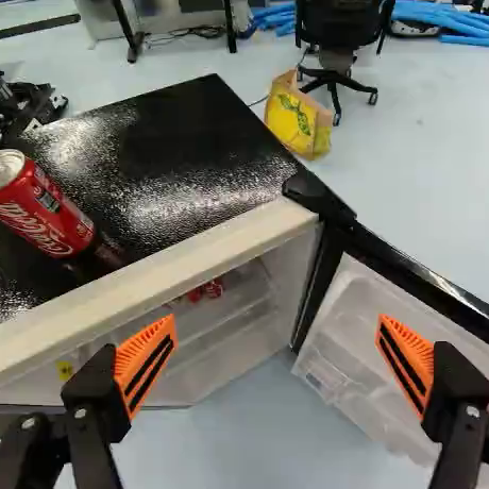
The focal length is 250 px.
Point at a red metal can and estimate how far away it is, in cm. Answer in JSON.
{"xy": [4, 182], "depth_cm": 20.5}
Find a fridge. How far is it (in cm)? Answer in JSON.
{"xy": [307, 280], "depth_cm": 47.3}
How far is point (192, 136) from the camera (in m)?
0.389
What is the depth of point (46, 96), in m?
1.663
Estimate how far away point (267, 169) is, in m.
0.353
